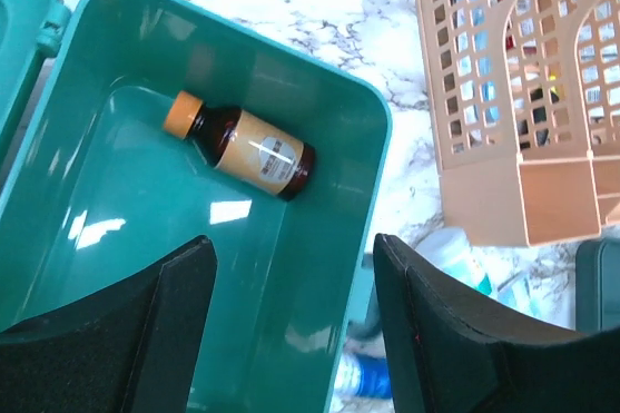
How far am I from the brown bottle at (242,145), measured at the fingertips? Around 14.1 cm to the brown bottle at (242,145).
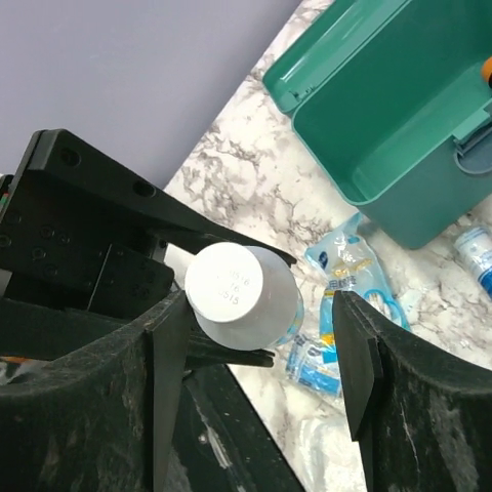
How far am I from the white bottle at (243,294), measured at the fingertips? Around 1.2 cm to the white bottle at (243,294).
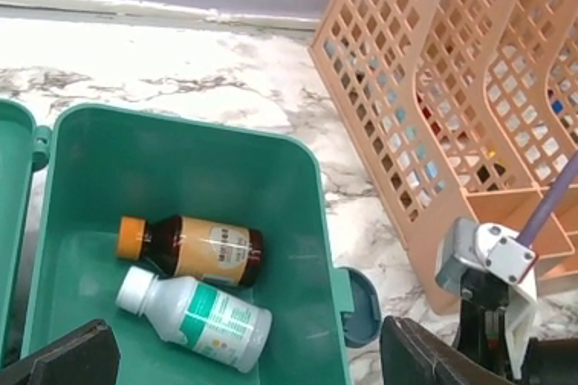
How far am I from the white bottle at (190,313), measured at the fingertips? Around 23.7 cm to the white bottle at (190,313).
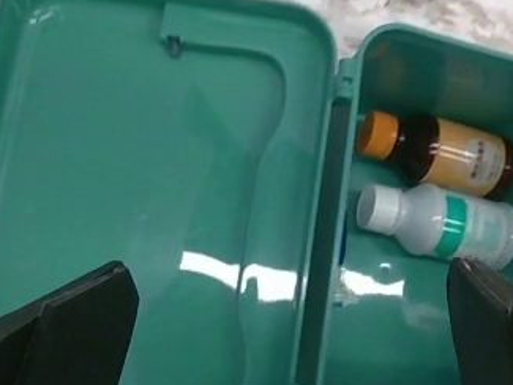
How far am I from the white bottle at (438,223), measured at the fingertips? Around 23.7 cm to the white bottle at (438,223).
